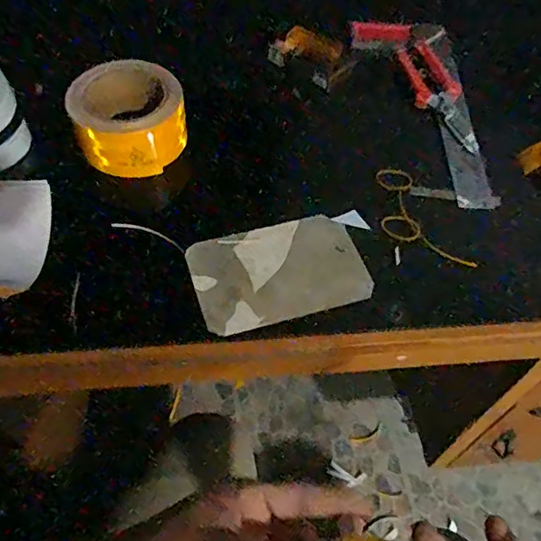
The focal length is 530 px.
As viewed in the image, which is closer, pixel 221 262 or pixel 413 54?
pixel 221 262

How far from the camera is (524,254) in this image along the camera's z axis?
0.489m

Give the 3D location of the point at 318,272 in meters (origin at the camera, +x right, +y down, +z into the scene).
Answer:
(0.043, 0.002, 0.465)

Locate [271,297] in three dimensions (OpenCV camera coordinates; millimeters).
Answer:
(1, 23, 450)

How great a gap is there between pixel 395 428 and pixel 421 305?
29.92 inches

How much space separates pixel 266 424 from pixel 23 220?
0.815m

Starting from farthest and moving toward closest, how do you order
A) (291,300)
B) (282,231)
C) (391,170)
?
(391,170), (282,231), (291,300)

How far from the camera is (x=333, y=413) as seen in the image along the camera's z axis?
3.716 feet

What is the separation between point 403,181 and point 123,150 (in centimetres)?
27.5

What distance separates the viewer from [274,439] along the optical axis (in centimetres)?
114.4

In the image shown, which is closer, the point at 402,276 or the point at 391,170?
the point at 402,276

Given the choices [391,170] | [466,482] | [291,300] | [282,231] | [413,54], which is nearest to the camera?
[291,300]

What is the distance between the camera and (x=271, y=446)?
1.143 metres

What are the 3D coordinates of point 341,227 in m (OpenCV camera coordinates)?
(0.067, -0.040, 0.499)

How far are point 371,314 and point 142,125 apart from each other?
275mm

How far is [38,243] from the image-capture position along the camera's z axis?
0.463 metres

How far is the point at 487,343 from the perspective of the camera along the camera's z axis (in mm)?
462

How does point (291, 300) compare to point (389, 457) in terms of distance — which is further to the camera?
point (389, 457)

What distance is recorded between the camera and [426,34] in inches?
26.66

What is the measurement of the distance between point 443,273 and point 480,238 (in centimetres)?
5.6

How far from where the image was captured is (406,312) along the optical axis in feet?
1.480

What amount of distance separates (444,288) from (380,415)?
741mm

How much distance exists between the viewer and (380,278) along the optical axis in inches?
18.46
